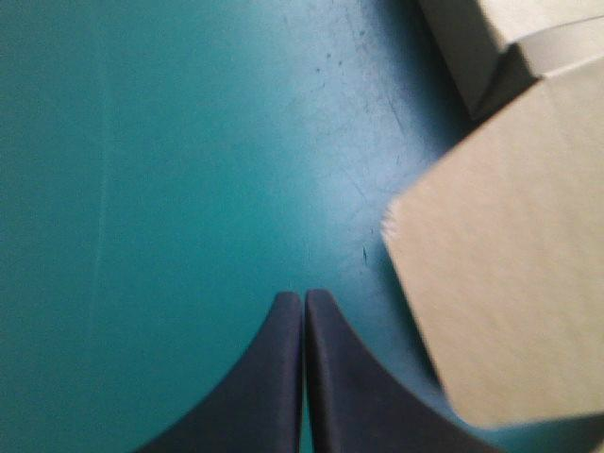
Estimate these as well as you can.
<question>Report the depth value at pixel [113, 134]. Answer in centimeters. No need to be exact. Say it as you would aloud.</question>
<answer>thirty-four centimetres</answer>
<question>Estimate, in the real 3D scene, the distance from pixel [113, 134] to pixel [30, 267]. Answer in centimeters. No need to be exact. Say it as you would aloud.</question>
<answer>eleven centimetres</answer>
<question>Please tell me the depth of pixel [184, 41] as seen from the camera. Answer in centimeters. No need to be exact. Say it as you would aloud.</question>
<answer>thirty-five centimetres</answer>
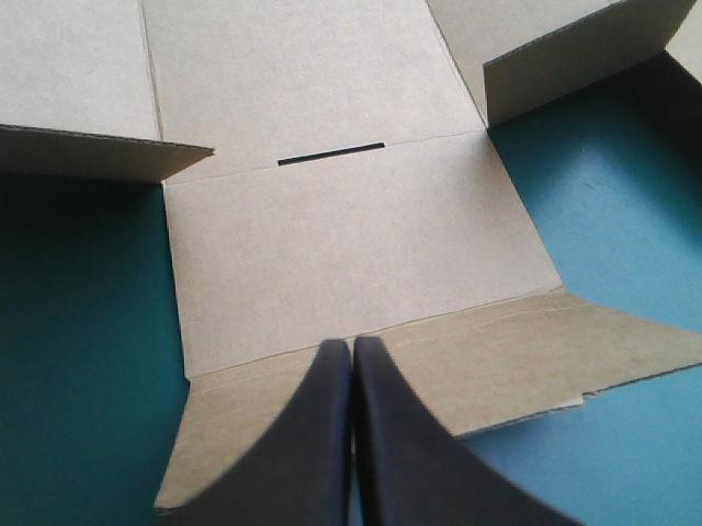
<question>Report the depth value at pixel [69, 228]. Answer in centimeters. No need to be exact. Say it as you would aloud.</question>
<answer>twenty-six centimetres</answer>
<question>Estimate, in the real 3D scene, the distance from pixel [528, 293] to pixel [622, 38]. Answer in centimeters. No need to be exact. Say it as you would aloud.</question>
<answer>thirteen centimetres</answer>
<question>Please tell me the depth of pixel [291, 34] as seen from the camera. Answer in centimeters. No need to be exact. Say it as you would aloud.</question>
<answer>thirty-three centimetres</answer>
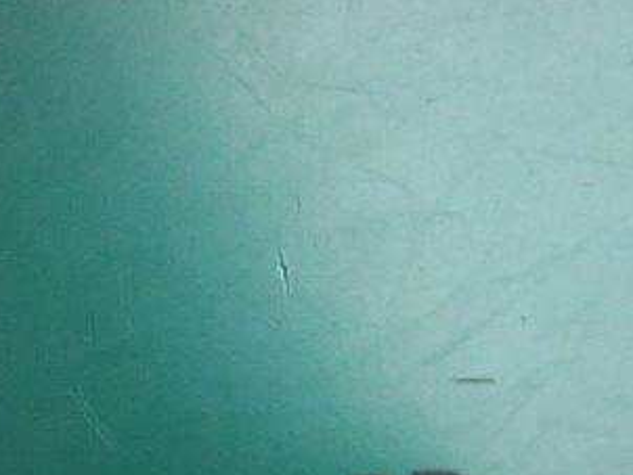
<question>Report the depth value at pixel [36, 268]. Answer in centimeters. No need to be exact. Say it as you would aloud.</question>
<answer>twenty-four centimetres</answer>
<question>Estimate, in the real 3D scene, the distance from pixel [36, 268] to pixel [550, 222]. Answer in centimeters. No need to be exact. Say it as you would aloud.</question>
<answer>twelve centimetres</answer>
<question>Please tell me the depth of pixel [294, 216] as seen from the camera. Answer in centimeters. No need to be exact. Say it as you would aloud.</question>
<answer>twenty-four centimetres</answer>
